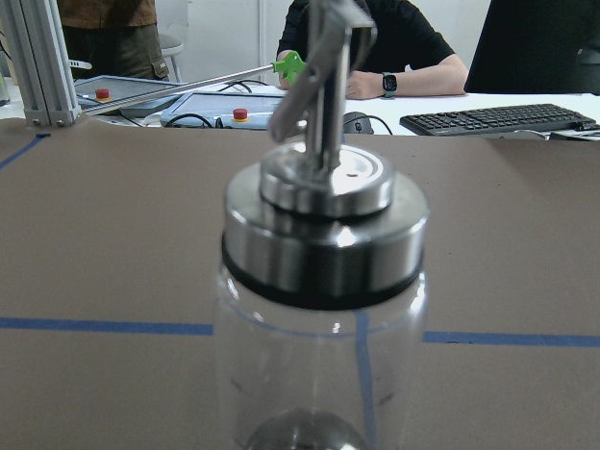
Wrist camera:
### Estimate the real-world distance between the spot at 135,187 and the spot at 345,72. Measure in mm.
423 mm

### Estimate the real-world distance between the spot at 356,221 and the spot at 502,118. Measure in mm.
1039 mm

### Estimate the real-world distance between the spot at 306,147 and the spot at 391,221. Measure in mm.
27 mm

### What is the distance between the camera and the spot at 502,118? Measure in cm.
101 cm

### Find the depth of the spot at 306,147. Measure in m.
0.11 m

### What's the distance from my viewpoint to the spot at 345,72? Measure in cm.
10 cm

